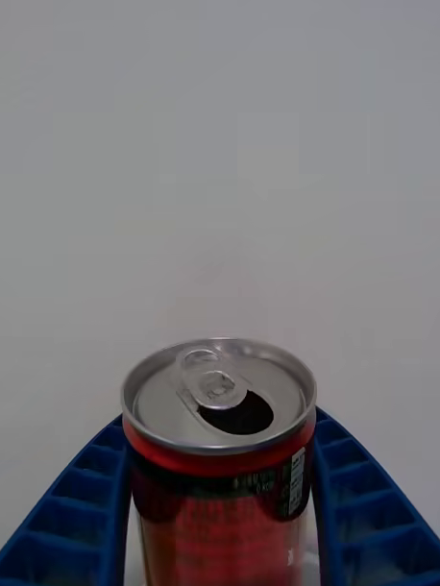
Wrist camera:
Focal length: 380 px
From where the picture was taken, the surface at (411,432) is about 10.3 inches away.
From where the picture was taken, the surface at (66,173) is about 10.4 inches away.
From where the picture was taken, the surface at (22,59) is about 10.2 inches away.
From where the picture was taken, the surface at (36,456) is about 10.9 inches away.
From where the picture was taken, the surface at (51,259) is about 10.6 inches away.
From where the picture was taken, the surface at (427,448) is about 10.4 inches away.
